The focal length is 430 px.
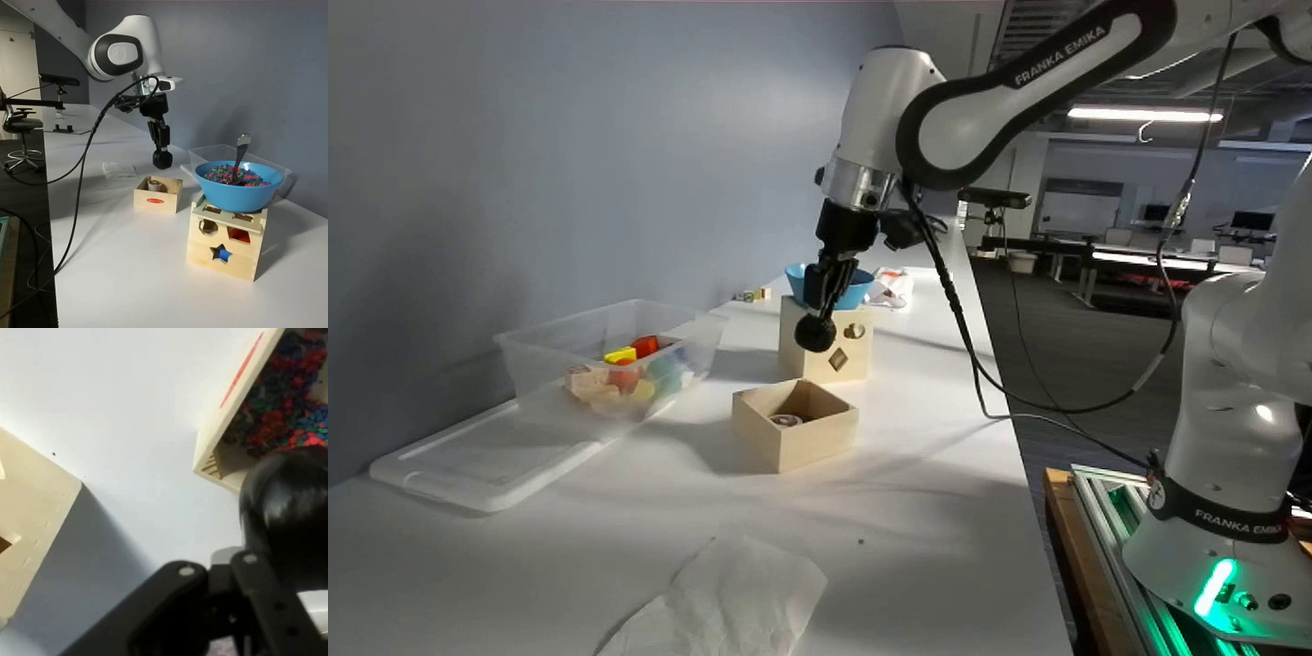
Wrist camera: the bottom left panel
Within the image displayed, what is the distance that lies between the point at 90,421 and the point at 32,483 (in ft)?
0.205

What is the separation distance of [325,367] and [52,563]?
30.0cm

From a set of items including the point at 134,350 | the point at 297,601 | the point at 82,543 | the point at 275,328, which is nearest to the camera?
the point at 297,601

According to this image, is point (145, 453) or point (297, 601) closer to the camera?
point (297, 601)

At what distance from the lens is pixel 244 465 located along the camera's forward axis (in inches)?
12.26

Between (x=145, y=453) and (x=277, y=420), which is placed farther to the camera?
(x=145, y=453)

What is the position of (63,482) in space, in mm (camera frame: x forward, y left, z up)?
(356, 77, 8)

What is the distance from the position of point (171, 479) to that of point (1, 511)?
12.8 cm

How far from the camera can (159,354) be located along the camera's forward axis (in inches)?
11.96

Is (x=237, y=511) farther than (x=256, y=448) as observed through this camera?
Yes

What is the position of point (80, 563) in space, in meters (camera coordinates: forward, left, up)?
(0.425, 0.077, -0.067)

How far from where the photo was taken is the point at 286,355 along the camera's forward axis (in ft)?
0.940

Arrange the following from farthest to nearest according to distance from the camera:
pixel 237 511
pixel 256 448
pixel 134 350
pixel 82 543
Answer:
pixel 82 543
pixel 237 511
pixel 256 448
pixel 134 350

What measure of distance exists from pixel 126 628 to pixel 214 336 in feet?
0.785

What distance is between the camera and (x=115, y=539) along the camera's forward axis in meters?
0.404

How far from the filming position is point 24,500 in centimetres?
31.8

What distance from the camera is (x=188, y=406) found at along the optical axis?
0.322 meters

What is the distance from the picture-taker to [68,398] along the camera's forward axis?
13.08 inches

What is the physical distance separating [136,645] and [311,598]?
1.151ft

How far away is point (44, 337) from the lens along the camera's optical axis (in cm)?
31.0

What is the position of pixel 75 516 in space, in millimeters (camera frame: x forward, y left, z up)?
(394, 75, -21)

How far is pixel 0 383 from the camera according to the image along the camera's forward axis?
1.094ft

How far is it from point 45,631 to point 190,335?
13.69 inches
